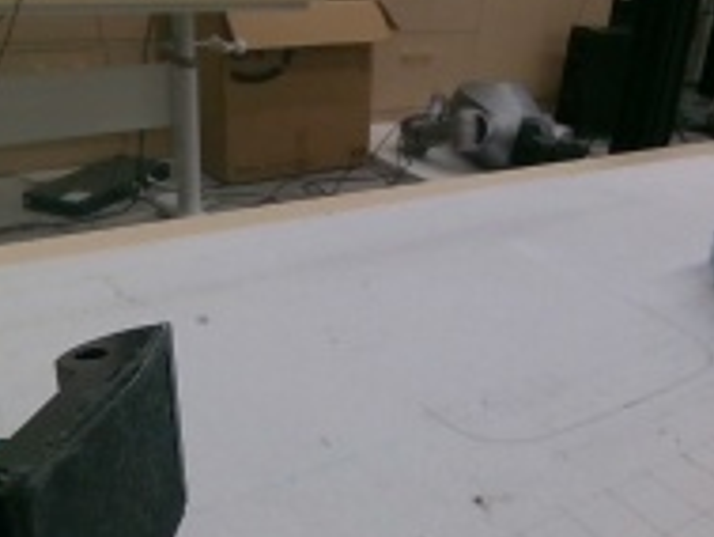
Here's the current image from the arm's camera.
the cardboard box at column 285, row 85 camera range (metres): 2.51
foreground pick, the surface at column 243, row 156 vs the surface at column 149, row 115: surface at column 149, row 115
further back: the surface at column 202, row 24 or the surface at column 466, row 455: surface at column 202, row 24
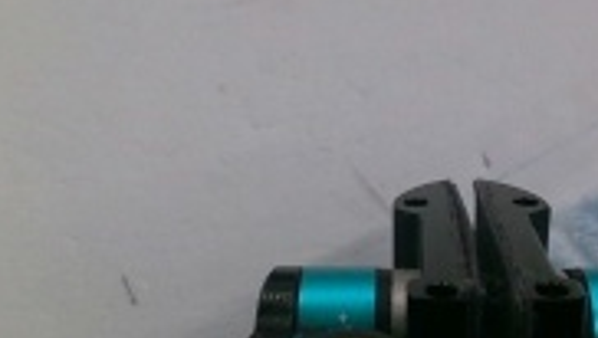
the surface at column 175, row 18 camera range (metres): 0.15
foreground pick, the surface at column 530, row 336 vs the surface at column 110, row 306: surface at column 530, row 336
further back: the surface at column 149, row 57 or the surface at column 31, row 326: surface at column 149, row 57
